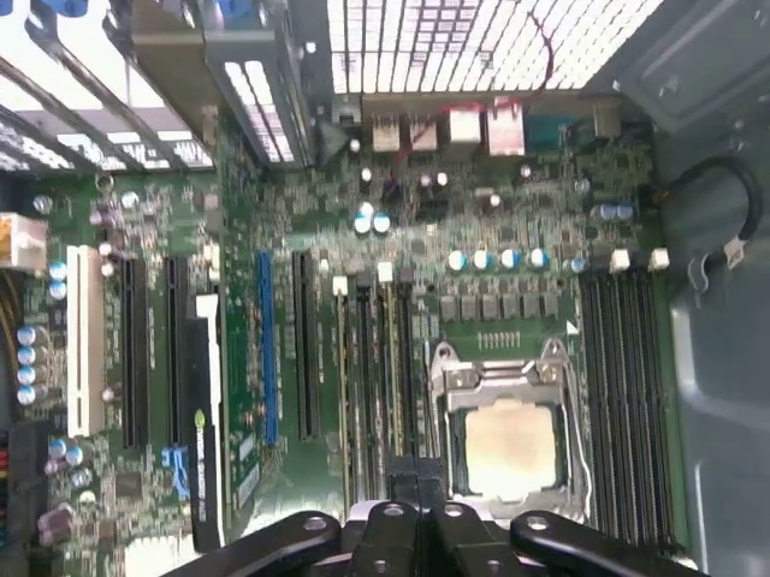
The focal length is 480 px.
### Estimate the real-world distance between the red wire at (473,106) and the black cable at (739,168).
114 mm

